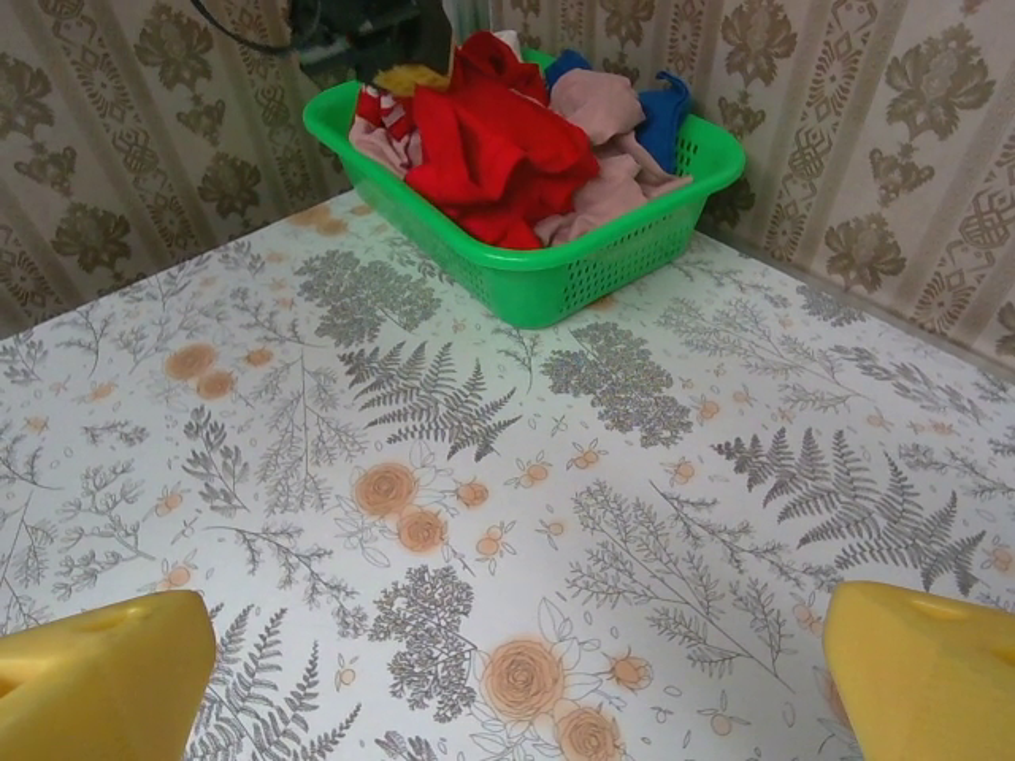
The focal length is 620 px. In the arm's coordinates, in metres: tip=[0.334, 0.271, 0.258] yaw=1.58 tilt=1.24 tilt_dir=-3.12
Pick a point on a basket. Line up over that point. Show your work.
Basket: pixel (603, 270)
Spot straight below the gripper: below the picture
Error right in the picture ≈ 0.066 m
Error up in the picture ≈ 0.357 m
Picture right, in the arm's axes = (cos(yaw), sin(yaw)) = (cos(1.58), sin(1.58)) = (-0.009, 1.000)
Picture up, in the arm's axes = (-sin(yaw), cos(yaw)) = (-1.000, -0.009)
Move = error right × picture right + error up × picture up = 0.066 × (-0.009, 1.000) + 0.357 × (-1.000, -0.009) = (-0.358, 0.063) m
New position = tip + move = (0.334, 0.271) + (-0.358, 0.063) = (-0.024, 0.334) m
Length of the move = √((-0.358)² + 0.063²) = 0.364 m
Lined up already (within 0.02 m)? 0.364 ≥ 0.02, so no
